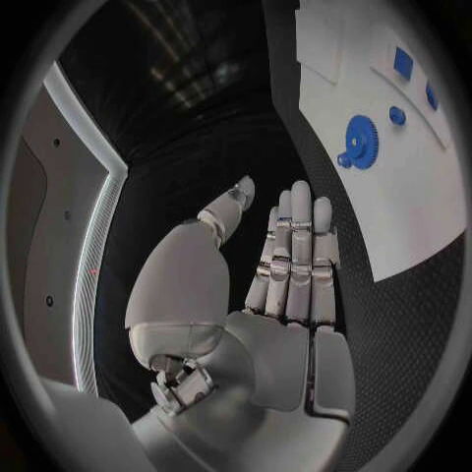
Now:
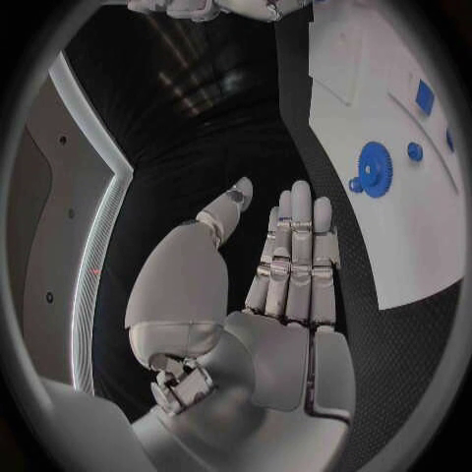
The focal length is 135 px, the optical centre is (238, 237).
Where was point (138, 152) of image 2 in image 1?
[131, 149]
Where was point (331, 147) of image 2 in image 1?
[321, 128]
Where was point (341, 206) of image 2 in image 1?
[334, 187]
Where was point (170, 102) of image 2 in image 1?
[162, 97]
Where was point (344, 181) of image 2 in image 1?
[333, 157]
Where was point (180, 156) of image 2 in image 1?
[174, 151]
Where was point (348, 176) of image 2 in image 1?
[337, 151]
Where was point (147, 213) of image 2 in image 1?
[142, 210]
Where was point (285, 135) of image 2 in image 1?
[278, 124]
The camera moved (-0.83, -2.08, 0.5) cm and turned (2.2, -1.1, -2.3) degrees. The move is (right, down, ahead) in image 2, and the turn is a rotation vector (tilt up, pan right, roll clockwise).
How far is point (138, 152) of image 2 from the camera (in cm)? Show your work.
In image 1: (131, 149)
Lens distortion: too large to triangulate
Estimated depth ~ 122.7 cm
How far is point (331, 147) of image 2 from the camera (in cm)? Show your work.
In image 1: (321, 128)
Lens distortion: too large to triangulate
Estimated depth ~ 22.8 cm
